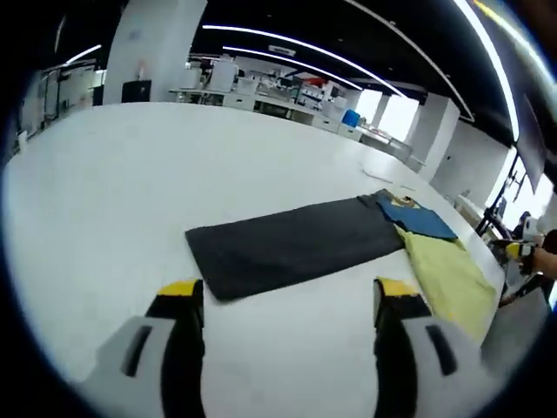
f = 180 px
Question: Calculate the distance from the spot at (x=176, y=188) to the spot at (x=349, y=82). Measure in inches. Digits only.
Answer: 294.0

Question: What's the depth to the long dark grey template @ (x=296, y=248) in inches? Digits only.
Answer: 8.3

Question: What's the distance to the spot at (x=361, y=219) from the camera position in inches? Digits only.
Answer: 11.9

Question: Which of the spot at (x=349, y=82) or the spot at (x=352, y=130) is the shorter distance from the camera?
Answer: spot at (x=352, y=130)

